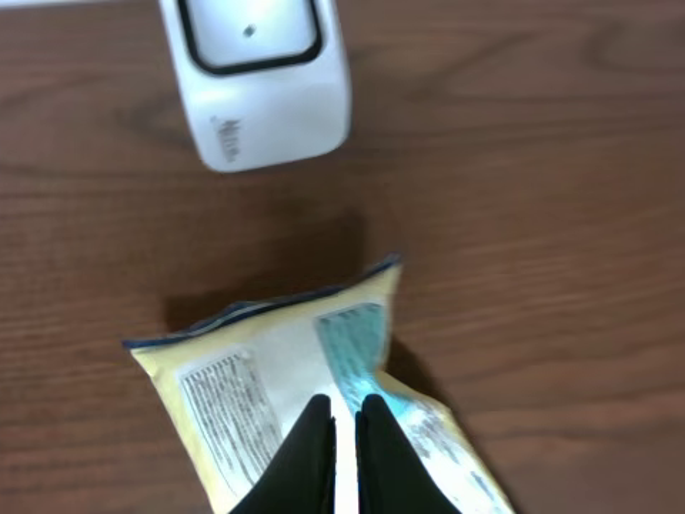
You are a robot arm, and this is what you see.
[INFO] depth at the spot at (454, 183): 0.299 meters
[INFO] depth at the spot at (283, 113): 0.241 meters
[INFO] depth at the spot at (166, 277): 0.265 meters
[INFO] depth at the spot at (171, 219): 0.275 meters
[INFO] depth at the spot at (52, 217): 0.269 meters
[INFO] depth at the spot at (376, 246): 0.282 meters
